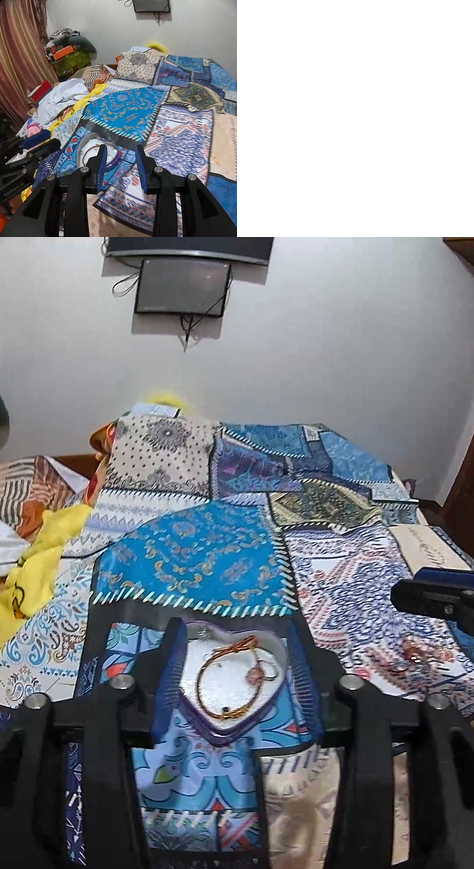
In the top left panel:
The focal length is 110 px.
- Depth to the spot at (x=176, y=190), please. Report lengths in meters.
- 0.062 meters
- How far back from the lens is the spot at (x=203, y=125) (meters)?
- 0.207 meters
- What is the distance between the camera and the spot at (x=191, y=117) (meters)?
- 0.261 meters
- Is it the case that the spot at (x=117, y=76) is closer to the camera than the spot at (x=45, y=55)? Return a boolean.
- true
